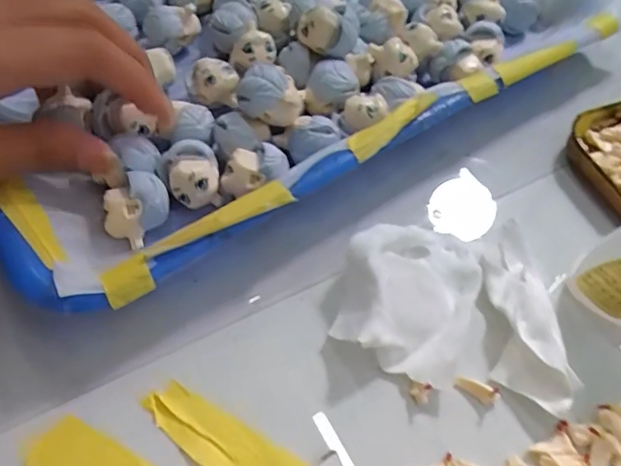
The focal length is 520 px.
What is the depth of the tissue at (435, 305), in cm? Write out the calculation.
Edge pixels: (329, 334), (561, 334)
True size ≈ 8.8 cm
Apparent size = 561 − 329 = 232 px
Distance from the camera = focal length × true size / apparent size = 520 × 8.8 / 232 = 19.7 cm
